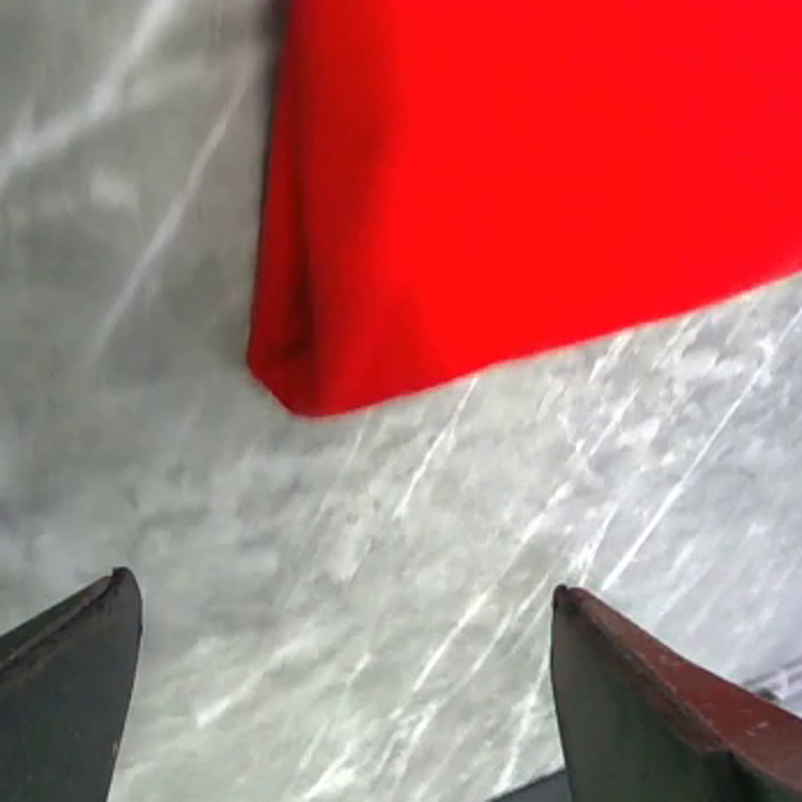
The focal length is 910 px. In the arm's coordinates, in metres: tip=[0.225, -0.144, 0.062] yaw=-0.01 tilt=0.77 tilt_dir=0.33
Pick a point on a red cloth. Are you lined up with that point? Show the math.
Red cloth: pixel (549, 141)
Going straight down, the gripper lands at: (169, 458)
Offset right in the image ≈ 0.074 m
Offset up in the image ≈ 0.055 m
Image right, in the arm's axes = (cos(yaw), sin(yaw)) = (cos(-0.01), sin(-0.01)) = (1.000, -0.010)
Image up, in the arm's axes = (-sin(yaw), cos(yaw)) = (0.010, 1.000)
Move = offset right * image right + offset up * image up = 0.074 * (1.000, -0.010) + 0.055 * (0.010, 1.000) = (0.075, 0.054) m
Target = tip + move = (0.225, -0.144) + (0.075, 0.054) = (0.300, -0.090) m
Distance to move = sqrt(0.075^2 + 0.054^2) = 0.092 m
Lined up (within 0.02 m)? 0.092 >= 0.02, so no
